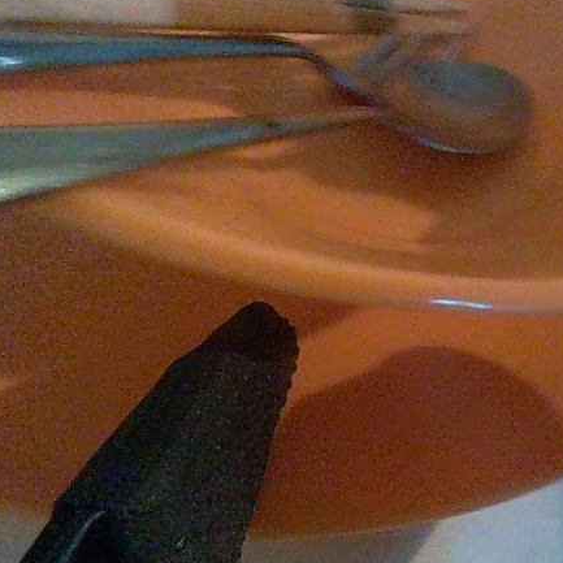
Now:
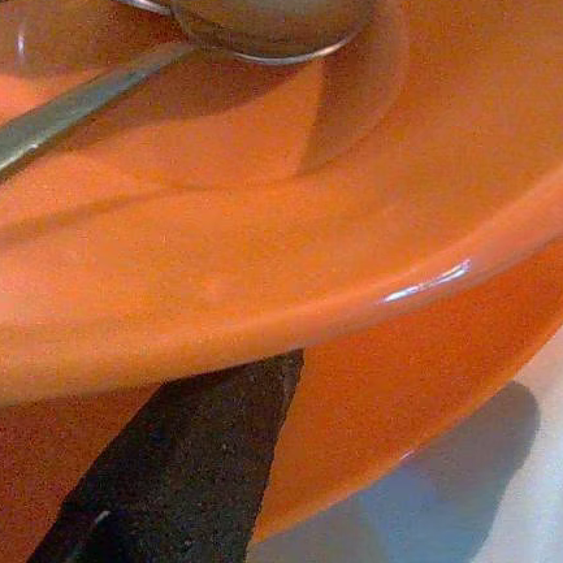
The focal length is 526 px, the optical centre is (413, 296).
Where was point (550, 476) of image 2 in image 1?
out of view
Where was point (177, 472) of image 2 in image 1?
on the gripper
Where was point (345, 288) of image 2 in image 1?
moved
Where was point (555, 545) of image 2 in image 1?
out of view
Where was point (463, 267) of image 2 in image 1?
moved
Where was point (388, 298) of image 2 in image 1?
moved
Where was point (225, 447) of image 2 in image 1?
on the gripper
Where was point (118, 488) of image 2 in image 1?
on the gripper
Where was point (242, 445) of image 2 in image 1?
on the gripper
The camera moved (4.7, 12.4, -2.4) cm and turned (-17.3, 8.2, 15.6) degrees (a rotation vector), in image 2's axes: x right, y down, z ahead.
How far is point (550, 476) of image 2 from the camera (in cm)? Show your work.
Same point in image 1: out of view, so can't triangulate
Estimated depth ≈ 11.2 cm
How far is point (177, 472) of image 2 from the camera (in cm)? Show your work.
Same point in image 1: it moves with the camera, so can't triangulate
Estimated depth ≈ 6.0 cm
